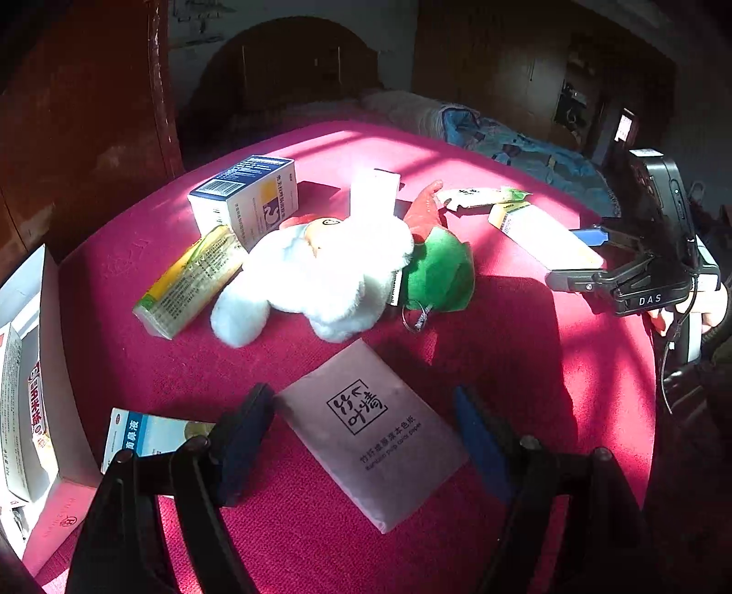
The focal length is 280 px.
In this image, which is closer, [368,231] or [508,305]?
[368,231]

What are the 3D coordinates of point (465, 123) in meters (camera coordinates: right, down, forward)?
(0.495, -0.892, 1.073)

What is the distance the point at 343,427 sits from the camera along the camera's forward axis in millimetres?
91

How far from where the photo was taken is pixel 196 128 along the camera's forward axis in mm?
1118

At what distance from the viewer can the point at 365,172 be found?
19.9 centimetres

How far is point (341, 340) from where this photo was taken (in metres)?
0.15

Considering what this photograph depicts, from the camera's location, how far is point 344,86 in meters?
1.80

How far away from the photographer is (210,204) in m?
0.17

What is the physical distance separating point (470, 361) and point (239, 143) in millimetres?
1415

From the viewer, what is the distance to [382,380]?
0.10 metres

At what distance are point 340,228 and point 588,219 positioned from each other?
0.40m

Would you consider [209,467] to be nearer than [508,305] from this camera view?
Yes

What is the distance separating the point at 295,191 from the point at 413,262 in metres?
0.14

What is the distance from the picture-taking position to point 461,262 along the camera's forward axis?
5.72 inches

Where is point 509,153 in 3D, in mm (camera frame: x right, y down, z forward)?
(655, -698, 995)

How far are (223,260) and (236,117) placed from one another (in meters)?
1.69

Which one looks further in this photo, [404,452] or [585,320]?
[585,320]

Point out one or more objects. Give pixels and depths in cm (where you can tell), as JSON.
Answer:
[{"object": "light blue box", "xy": [151, 434], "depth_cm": 9.1}, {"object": "grey tray", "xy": [51, 347]}, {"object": "red tablecloth", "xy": [526, 357], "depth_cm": 15.8}, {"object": "yellow-green box", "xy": [192, 279], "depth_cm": 13.5}, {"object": "white plush toy", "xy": [320, 274], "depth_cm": 11.8}, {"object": "small white box", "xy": [373, 192], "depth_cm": 18.6}]
